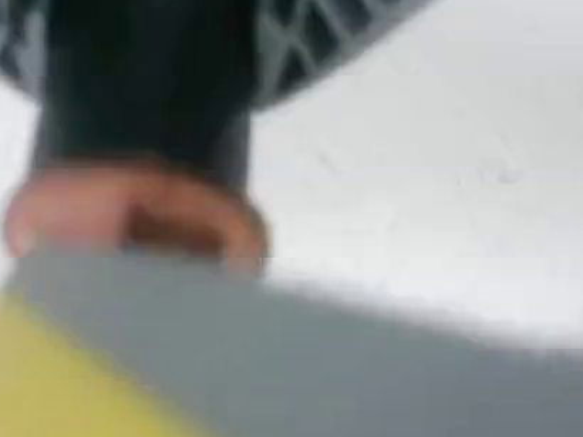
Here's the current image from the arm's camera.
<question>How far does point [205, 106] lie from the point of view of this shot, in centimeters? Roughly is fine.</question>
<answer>10 centimeters</answer>
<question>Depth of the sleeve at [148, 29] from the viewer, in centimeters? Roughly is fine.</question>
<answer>11 centimeters</answer>
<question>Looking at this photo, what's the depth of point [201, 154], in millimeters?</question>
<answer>98 millimeters</answer>
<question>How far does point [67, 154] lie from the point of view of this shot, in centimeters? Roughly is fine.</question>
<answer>10 centimeters</answer>
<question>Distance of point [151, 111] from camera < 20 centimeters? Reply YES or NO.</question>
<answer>YES</answer>
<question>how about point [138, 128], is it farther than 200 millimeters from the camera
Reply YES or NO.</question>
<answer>NO</answer>
